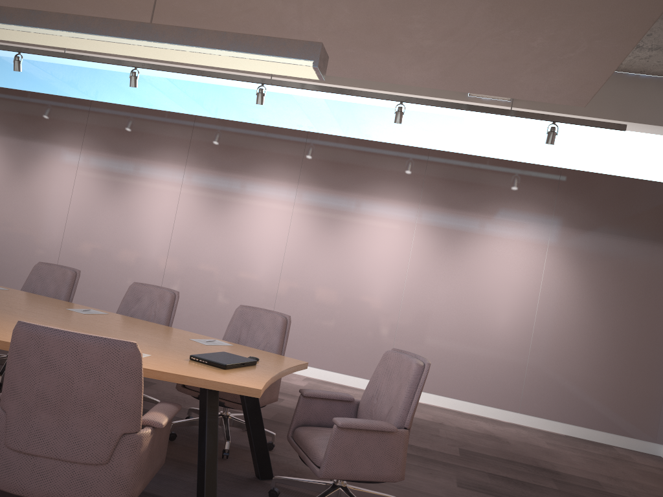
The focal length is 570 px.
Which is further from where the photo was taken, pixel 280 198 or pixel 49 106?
pixel 49 106

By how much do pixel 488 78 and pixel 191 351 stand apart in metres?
3.15

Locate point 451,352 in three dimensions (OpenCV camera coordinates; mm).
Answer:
(1429, 1236, 6830)

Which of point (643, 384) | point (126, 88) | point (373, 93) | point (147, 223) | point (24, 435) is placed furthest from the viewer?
point (126, 88)

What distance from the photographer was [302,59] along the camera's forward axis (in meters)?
3.10

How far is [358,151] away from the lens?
7.20m

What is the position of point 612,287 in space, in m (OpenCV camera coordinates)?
(3.22, 0.45, 6.57)

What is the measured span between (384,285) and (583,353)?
7.90 ft

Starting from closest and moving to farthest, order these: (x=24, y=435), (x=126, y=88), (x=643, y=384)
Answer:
1. (x=24, y=435)
2. (x=643, y=384)
3. (x=126, y=88)

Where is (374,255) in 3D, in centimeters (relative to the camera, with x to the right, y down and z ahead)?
(53, 8, 707)

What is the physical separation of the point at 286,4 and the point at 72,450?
313 cm

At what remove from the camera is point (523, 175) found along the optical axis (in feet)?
22.4

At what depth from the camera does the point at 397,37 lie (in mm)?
4170

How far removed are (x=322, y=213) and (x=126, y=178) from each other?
2737mm

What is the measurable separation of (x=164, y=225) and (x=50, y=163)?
1.94 meters

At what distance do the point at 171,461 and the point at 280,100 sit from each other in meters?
5.38

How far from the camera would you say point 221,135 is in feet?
24.7

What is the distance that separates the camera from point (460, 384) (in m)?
6.79

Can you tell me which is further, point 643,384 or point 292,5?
point 643,384

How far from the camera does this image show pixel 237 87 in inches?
311

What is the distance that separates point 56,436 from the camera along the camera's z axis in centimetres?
210

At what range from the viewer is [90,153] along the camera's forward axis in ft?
25.8

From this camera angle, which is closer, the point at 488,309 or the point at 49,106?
the point at 488,309
